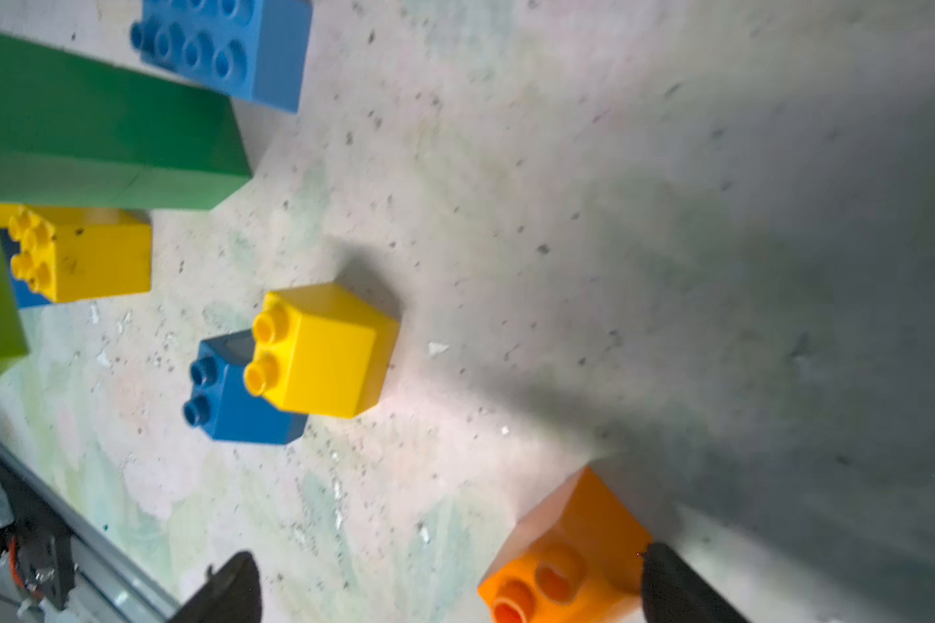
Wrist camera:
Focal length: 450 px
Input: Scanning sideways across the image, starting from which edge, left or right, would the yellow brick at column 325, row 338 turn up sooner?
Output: Left
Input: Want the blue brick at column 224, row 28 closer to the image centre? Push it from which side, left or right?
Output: Left
